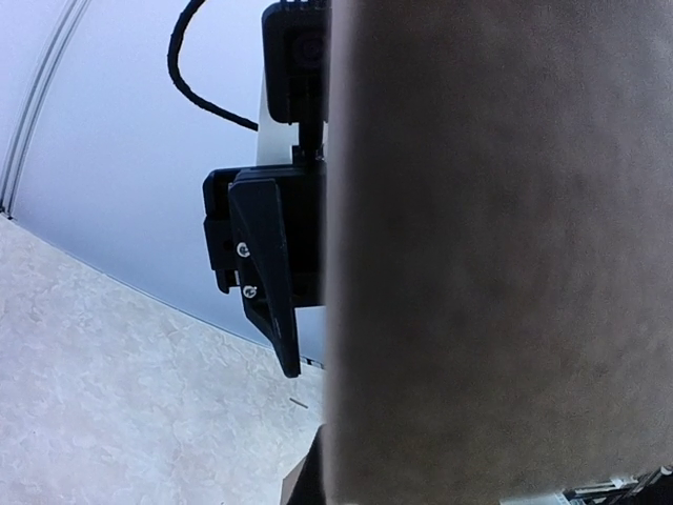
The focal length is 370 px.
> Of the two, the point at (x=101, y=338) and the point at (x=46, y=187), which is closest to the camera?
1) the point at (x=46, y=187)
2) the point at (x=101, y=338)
2
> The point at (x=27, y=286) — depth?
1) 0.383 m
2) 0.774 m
1
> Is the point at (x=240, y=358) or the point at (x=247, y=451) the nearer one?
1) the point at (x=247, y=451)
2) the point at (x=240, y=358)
1
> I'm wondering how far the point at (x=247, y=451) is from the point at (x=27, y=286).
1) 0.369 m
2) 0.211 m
1
